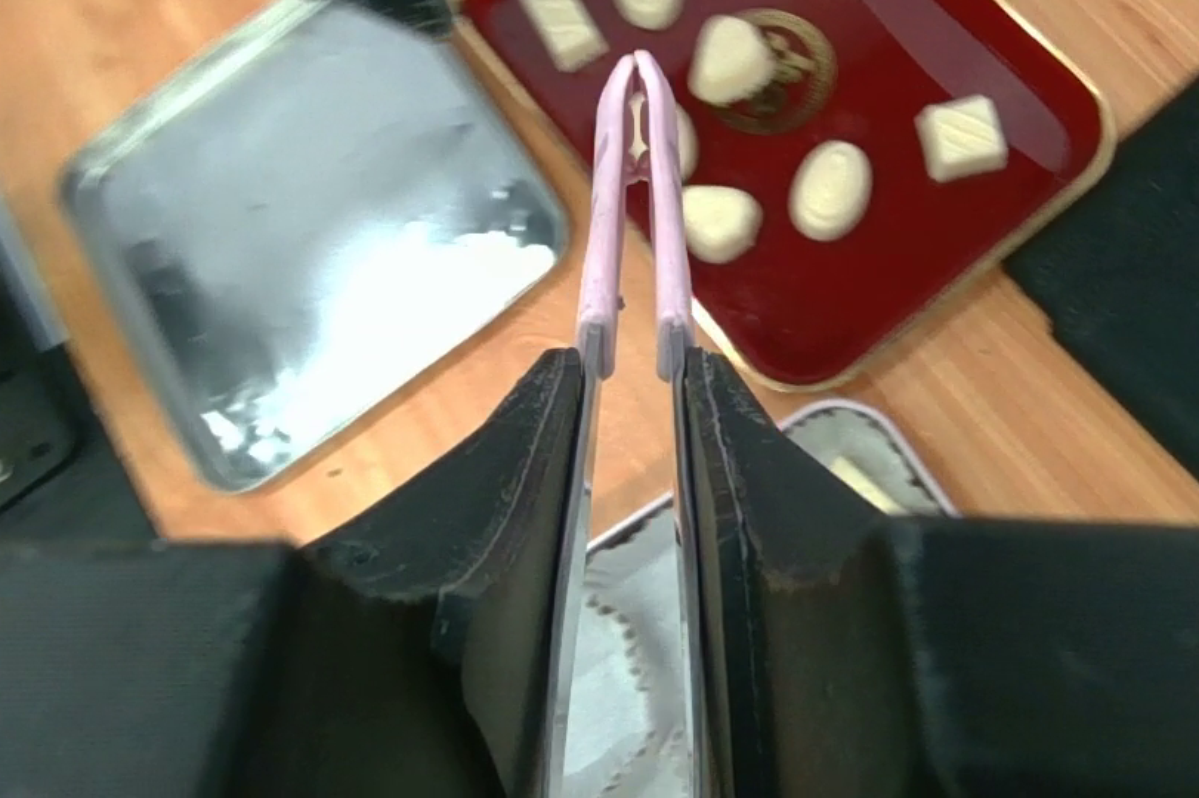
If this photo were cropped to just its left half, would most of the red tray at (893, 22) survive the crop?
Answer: no
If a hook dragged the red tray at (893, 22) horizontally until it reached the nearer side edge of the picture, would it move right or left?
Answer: right
